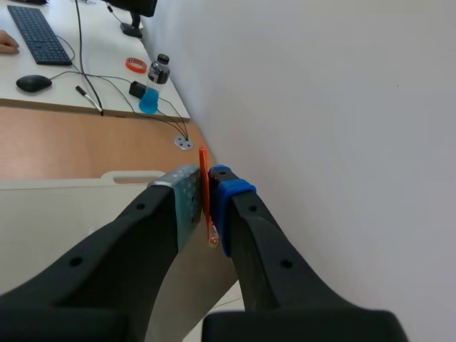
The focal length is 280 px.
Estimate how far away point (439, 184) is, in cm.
49.4
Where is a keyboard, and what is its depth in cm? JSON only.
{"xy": [48, 53], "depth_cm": 100.1}
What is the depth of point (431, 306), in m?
0.51
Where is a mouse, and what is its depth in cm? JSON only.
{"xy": [32, 83], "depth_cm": 85.2}
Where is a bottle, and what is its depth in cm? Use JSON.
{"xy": [159, 70], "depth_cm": 93.2}
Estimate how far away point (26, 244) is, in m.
0.38
